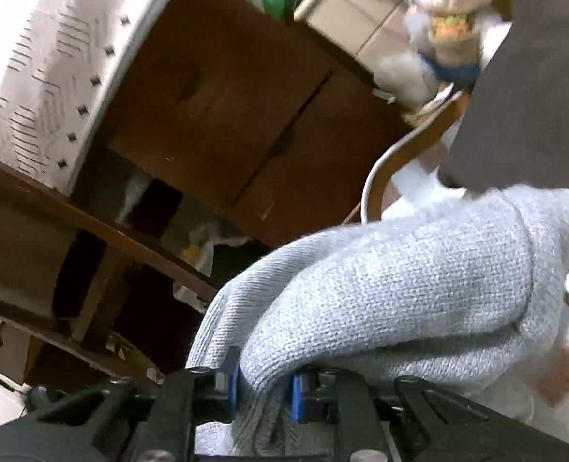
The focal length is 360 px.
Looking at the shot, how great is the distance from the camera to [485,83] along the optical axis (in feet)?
1.416

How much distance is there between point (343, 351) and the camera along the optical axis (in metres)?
0.092

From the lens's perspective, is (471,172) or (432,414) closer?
(432,414)

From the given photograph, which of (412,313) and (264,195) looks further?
(264,195)

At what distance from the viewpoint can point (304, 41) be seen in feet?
1.838

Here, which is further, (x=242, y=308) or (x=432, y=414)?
(x=242, y=308)

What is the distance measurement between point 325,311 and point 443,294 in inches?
1.30

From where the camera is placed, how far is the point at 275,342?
0.319 feet

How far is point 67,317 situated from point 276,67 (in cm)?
58.2

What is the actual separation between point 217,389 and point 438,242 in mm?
73

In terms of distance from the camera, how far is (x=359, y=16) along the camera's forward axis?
72.4cm

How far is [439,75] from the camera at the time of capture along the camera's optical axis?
0.619 m

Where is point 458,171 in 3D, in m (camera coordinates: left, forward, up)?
(-0.224, 0.422, 0.081)

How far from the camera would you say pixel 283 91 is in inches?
23.23

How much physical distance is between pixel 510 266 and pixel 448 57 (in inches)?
24.51

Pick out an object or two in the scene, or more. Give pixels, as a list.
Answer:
- dark cushion (557, 84)
- white patterned cloth (73, 50)

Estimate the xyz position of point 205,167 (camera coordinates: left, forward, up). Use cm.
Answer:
(13.9, 62.2, 11.4)

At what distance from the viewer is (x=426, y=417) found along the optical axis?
0.068 metres
